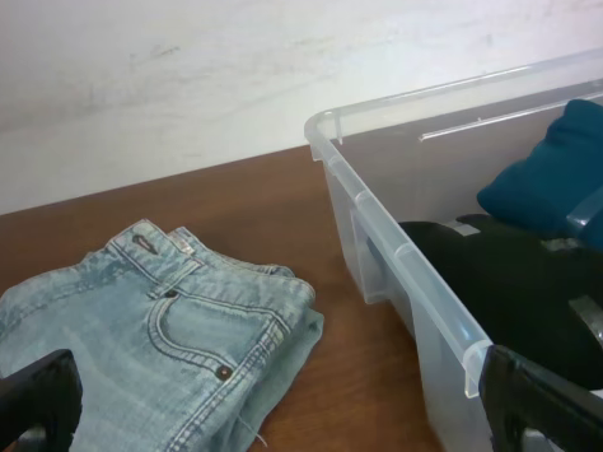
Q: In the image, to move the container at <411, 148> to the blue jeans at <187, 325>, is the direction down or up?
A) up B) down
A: B
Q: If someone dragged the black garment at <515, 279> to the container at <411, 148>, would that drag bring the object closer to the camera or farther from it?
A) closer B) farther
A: B
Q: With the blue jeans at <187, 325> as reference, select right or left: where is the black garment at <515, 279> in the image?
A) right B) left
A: A
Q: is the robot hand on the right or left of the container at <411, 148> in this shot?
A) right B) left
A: B
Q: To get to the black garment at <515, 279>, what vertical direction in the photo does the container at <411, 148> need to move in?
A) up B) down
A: B
